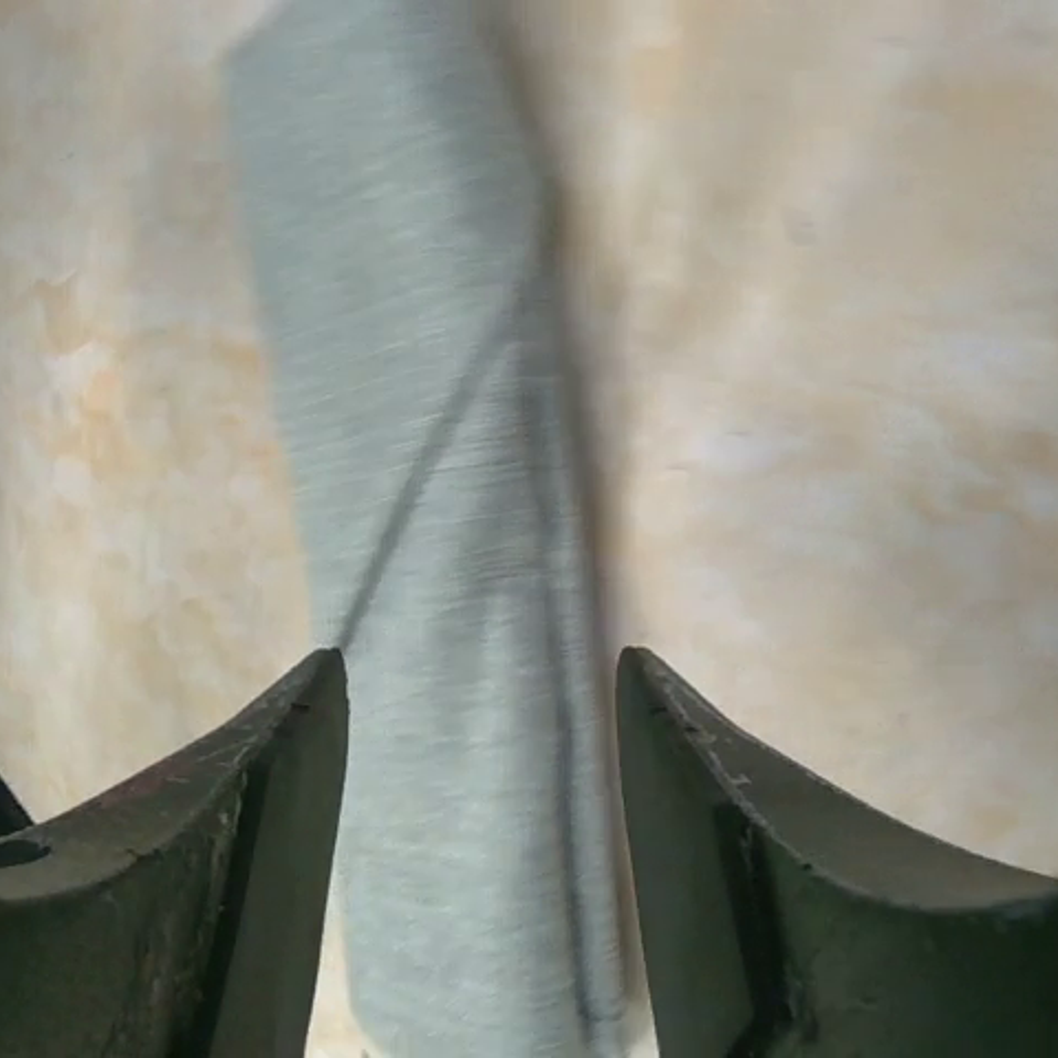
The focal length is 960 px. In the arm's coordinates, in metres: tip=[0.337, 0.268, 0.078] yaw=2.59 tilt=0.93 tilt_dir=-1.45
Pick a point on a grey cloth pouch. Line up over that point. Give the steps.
Grey cloth pouch: at (386, 177)
Where the gripper would land: (697, 587)
Gap right in the picture ≈ -0.058 m
Gap up in the picture ≈ 0.083 m
Picture right, in the arm's axes = (cos(yaw), sin(yaw)) = (cos(2.59), sin(2.59)) = (-0.852, 0.524)
Picture up, in the arm's axes = (-sin(yaw), cos(yaw)) = (-0.524, -0.852)
Move = gap right × picture right + gap up × picture up = -0.058 × (-0.852, 0.524) + 0.083 × (-0.524, -0.852) = (0.006, -0.101) m
Goal = tip + move = (0.337, 0.268) + (0.006, -0.101) = (0.343, 0.167) m
Distance to move = √(0.006² + (-0.101)²) = 0.101 m
Already lined up (within 0.02 m)? 0.101 ≥ 0.02, so no
